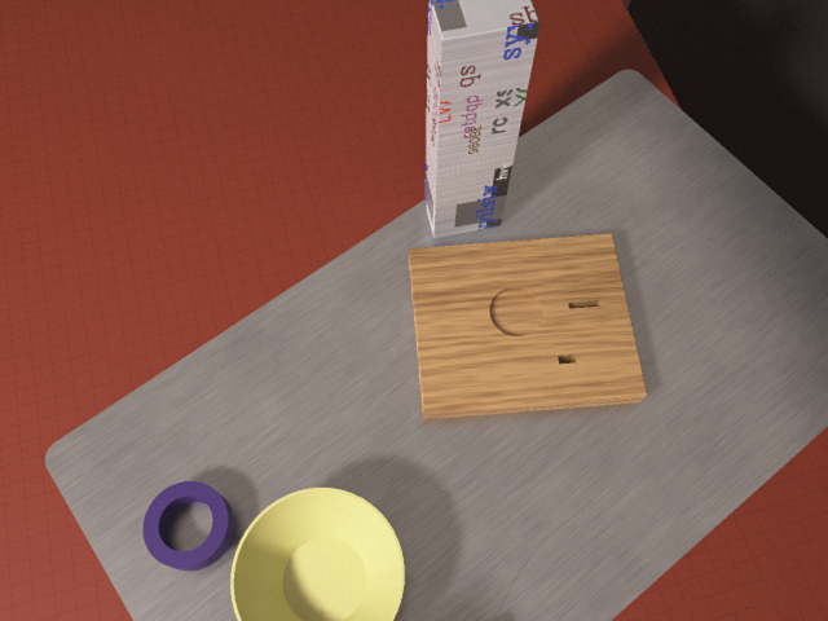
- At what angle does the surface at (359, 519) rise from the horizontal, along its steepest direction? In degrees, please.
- ~58°
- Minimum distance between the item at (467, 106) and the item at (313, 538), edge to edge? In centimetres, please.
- ~19.6 cm
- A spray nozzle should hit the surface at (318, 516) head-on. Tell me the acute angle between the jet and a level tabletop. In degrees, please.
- ~33°
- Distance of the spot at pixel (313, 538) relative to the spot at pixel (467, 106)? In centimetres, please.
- ~26.9 cm
